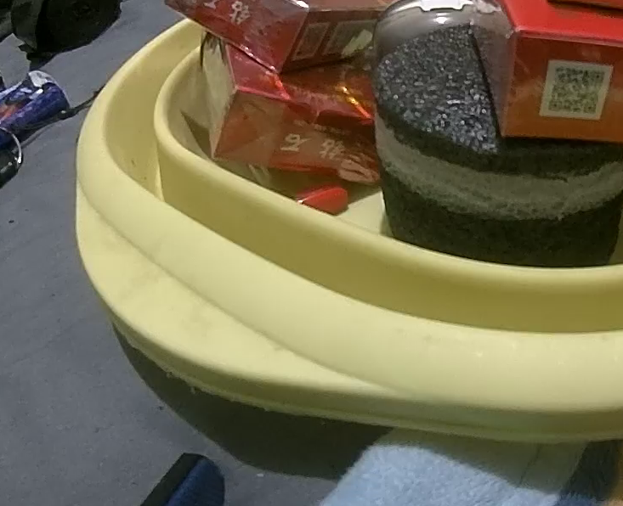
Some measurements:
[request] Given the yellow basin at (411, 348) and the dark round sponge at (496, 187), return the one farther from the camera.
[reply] It's the dark round sponge.
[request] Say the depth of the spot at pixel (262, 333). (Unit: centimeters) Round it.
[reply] Looks like 9 centimeters.
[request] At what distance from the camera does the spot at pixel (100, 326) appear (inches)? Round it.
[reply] Depth: 6 inches.
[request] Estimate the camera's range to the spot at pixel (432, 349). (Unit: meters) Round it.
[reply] About 0.07 meters.
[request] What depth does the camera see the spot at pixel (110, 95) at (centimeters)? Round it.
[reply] Somewhere near 17 centimeters.
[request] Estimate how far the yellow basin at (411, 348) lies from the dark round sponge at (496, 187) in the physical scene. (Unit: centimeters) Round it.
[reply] Approximately 4 centimeters.
